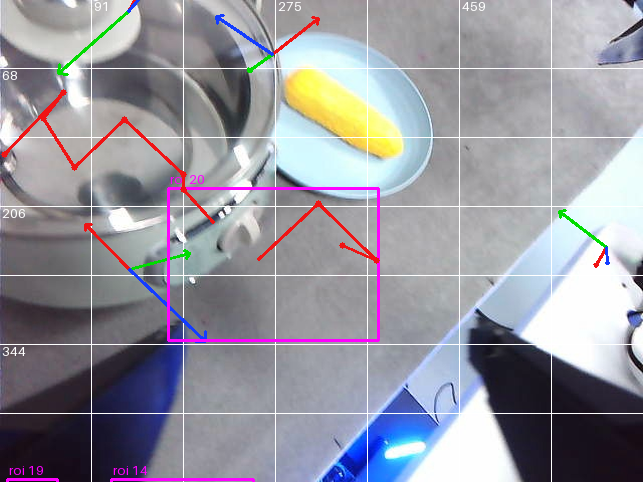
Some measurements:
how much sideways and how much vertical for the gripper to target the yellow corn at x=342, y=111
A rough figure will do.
0.01 metres to the right and 0.03 metres up.
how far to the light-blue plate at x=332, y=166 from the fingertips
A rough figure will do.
0.34 metres.
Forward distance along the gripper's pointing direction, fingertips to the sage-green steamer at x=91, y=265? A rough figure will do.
0.13 metres.
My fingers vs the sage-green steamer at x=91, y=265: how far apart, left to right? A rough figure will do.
0.13 metres to the left.
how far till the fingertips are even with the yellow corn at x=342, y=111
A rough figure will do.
0.35 metres.
